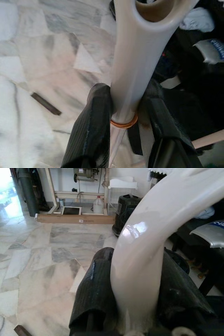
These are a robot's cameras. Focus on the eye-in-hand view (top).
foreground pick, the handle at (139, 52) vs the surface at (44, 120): handle at (139, 52)
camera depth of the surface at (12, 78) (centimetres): 79.0
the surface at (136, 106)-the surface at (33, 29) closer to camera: surface at (136, 106)
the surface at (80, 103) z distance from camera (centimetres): 86.8
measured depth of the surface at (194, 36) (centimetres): 90.4
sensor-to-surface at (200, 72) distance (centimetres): 89.4
